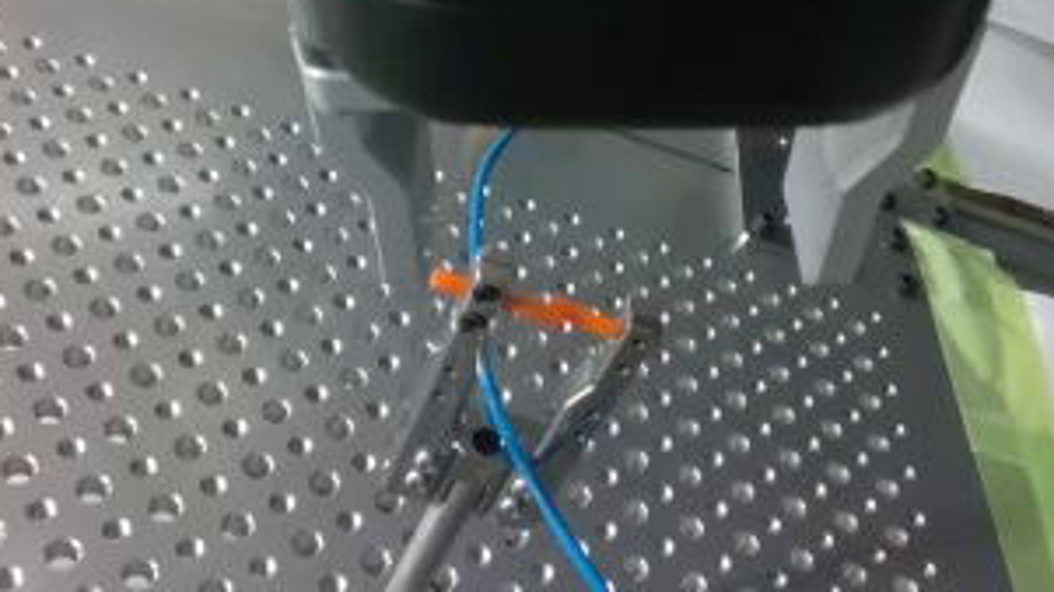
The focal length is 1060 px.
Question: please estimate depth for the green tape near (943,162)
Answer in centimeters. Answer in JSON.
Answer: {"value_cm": 57.6}

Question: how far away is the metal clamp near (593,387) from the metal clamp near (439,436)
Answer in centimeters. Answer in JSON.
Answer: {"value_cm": 3.2}

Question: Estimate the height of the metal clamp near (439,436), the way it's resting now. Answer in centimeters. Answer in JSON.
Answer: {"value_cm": 16.6}

